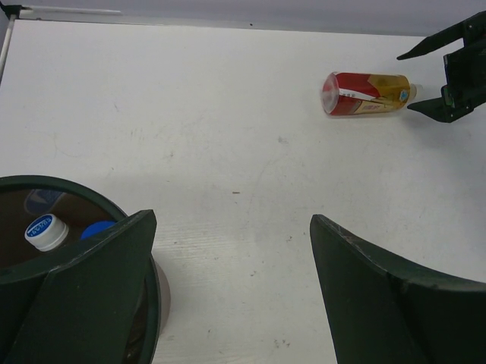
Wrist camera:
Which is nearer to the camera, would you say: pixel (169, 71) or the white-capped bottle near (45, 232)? the white-capped bottle near (45, 232)
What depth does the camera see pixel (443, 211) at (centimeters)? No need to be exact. roughly 52 centimeters
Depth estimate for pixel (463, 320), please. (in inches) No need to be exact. roughly 2 inches
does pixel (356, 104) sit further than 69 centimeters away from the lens no
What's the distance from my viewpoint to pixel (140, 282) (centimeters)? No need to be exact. roughly 13 centimeters
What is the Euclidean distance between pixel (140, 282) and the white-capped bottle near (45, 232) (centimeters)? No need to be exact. roughly 18 centimeters
